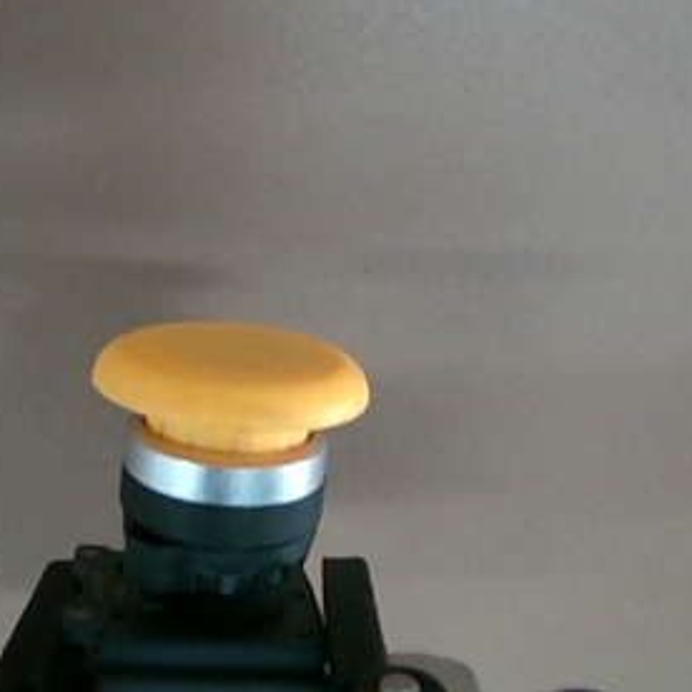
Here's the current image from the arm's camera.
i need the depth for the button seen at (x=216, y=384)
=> 133 millimeters
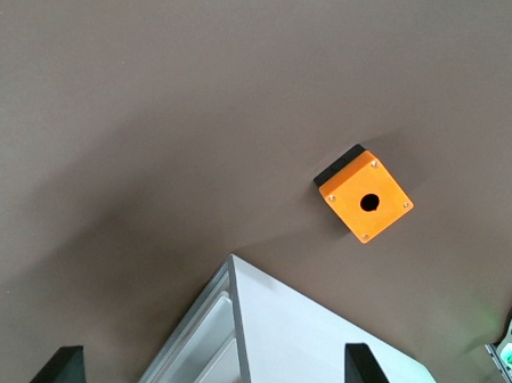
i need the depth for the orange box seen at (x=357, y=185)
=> 478 millimeters
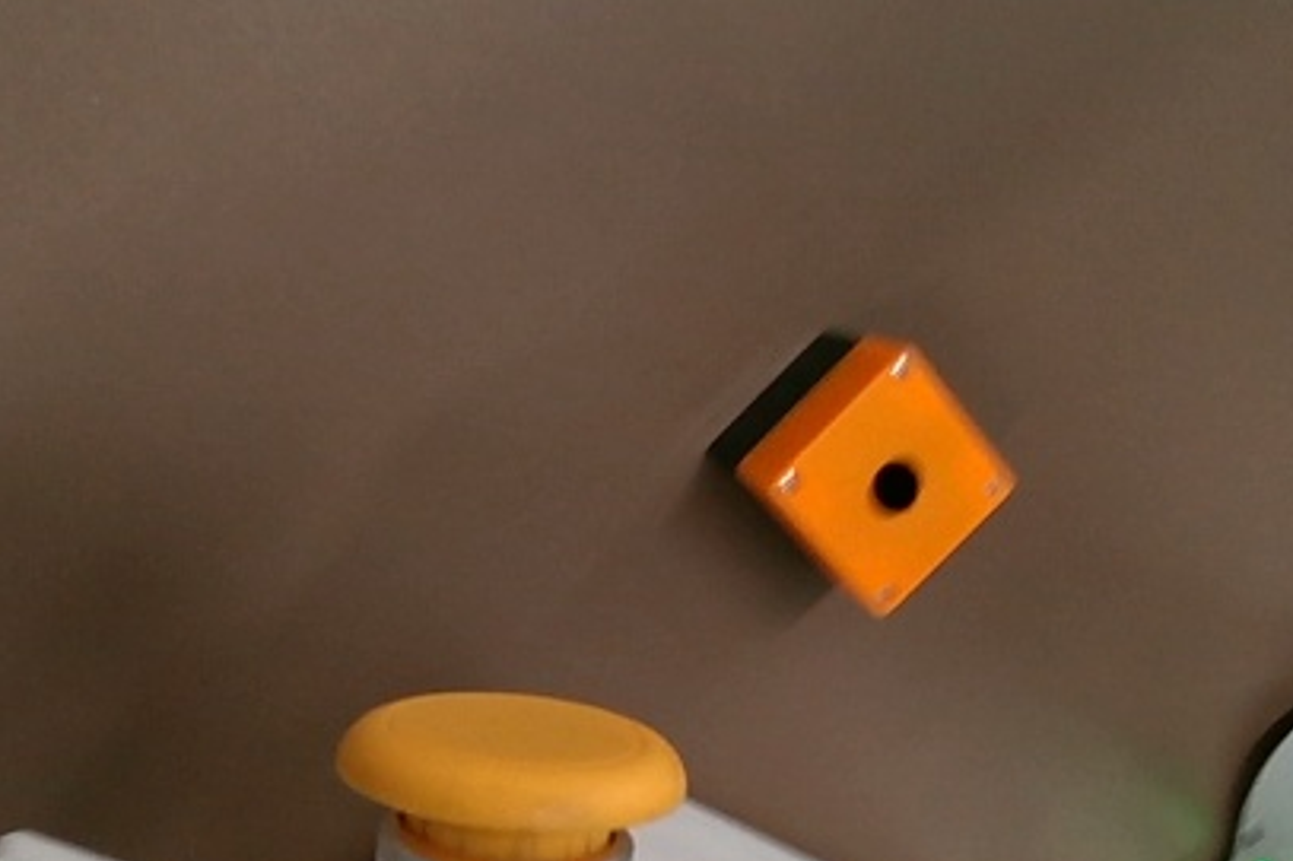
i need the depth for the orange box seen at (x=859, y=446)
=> 450 millimeters
